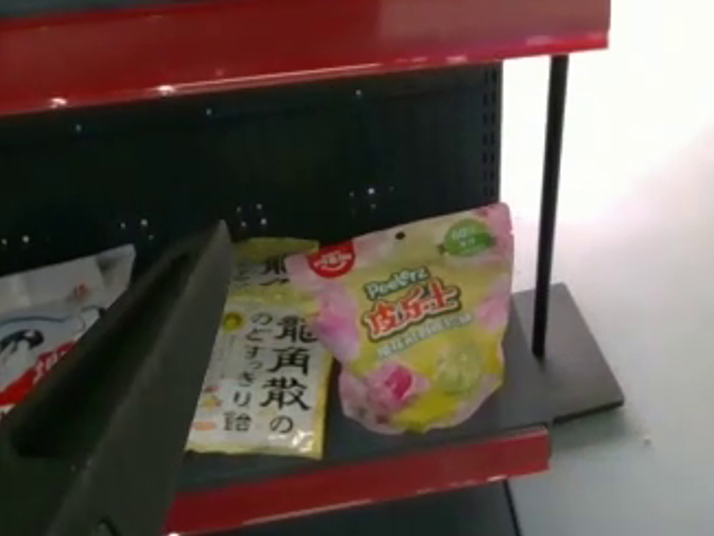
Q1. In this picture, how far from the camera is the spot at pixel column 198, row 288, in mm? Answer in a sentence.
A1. From the lens, the spot at pixel column 198, row 288 is about 115 mm away.

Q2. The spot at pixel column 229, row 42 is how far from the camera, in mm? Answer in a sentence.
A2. Looking through the camera, the spot at pixel column 229, row 42 is about 342 mm away.

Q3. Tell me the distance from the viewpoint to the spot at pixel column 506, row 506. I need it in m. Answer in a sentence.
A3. Looking through the camera, the spot at pixel column 506, row 506 is about 1.062 m away.

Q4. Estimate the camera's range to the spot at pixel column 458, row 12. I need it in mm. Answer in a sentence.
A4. Relative to the camera, the spot at pixel column 458, row 12 sits at a depth of 343 mm.

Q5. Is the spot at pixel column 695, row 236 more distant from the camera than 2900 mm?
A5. No

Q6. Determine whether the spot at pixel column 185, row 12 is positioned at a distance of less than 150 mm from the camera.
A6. No

